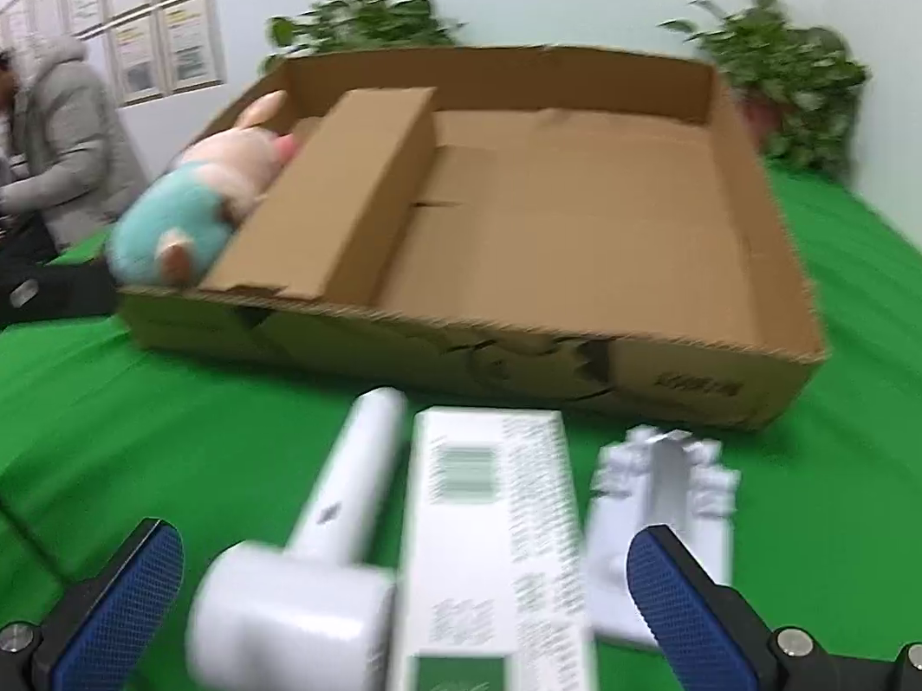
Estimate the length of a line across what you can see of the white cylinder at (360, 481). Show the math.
Actual size ≈ 2.9 cm
Edges: (324, 465), (385, 492)
Size in the image = √((385 - 324)² + (492 - 465)²) = 67 px
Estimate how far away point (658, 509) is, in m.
0.206
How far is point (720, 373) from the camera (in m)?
0.227
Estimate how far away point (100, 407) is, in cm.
32.3
